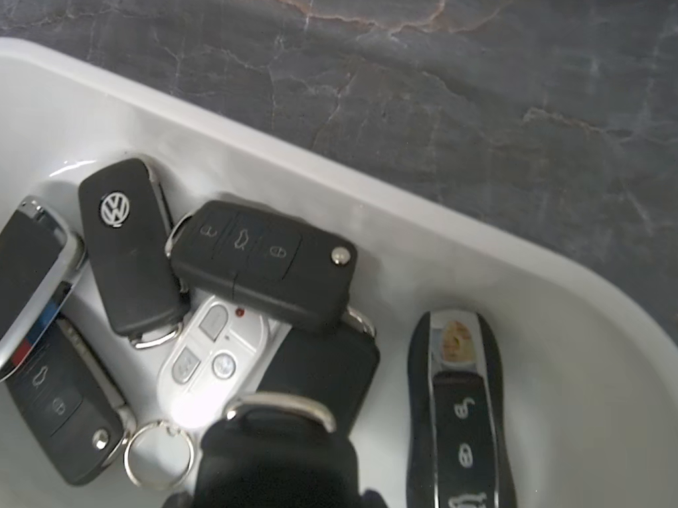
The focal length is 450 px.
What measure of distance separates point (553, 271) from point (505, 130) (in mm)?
82

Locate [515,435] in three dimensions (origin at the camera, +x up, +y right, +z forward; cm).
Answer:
(-5.3, 5.4, 15.1)

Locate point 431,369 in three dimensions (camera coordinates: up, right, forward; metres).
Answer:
(-0.034, 0.028, 0.150)

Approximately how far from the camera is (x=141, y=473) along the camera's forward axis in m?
0.170

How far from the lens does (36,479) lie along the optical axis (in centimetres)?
17.4

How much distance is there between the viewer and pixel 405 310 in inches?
6.54

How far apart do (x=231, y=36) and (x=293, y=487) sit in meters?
0.169

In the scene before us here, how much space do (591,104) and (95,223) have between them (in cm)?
18.7

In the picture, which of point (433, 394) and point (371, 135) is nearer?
point (433, 394)

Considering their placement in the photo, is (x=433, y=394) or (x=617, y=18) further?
(x=617, y=18)

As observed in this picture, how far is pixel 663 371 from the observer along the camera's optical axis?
0.103 metres

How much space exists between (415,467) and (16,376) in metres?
0.154

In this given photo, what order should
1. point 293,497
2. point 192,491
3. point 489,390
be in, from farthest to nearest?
1. point 192,491
2. point 489,390
3. point 293,497

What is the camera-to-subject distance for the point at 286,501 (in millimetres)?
78

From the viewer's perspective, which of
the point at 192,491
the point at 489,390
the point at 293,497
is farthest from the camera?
the point at 192,491

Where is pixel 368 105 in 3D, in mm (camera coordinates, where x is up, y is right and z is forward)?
(54, 10, 178)

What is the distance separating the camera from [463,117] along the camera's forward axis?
175 millimetres

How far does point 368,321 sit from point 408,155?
0.061 meters

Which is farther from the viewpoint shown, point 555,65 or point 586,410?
point 555,65

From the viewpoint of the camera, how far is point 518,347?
0.150 m

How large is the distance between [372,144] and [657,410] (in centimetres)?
11.3

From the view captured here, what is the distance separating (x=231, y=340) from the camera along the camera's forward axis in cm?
16.2

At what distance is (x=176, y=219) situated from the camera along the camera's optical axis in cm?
17.3
